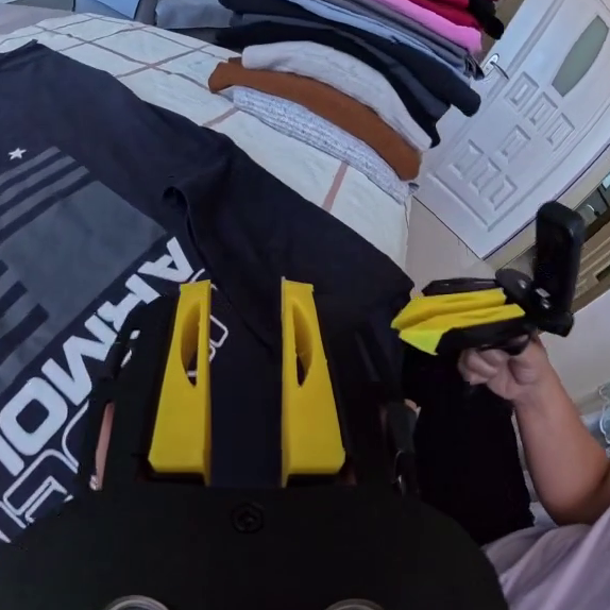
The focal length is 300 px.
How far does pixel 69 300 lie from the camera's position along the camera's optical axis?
16.5cm

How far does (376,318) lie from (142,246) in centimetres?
23.8

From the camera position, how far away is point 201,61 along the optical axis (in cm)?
45.1

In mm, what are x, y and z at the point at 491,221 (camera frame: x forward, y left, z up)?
(1889, -1343, 552)

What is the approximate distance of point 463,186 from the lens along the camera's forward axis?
1.82 metres

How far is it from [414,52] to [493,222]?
2.02 meters

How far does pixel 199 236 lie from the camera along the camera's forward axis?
0.24m

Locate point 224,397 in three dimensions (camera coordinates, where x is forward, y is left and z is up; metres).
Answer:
(0.194, 0.053, -0.064)

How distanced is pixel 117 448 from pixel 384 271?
1.054 ft

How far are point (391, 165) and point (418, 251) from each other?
4.641 ft

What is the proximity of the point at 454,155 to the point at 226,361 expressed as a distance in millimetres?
2082

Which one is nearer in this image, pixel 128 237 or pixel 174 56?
pixel 128 237

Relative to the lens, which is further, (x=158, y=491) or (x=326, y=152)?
(x=326, y=152)

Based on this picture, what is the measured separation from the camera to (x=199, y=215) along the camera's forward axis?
25.0cm

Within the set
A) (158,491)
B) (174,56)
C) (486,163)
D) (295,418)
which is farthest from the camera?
(486,163)

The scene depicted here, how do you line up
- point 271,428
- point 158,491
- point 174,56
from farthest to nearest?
point 174,56 → point 271,428 → point 158,491

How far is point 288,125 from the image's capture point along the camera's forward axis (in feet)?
1.32

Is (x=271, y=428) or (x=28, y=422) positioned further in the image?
(x=271, y=428)

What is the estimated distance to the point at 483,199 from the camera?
5.970 ft

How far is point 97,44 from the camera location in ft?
1.15

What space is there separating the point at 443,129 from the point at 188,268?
2.01 meters

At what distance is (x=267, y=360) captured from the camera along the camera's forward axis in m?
0.22

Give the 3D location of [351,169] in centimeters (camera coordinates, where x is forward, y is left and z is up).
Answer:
(43.1, -7.7, 20.3)
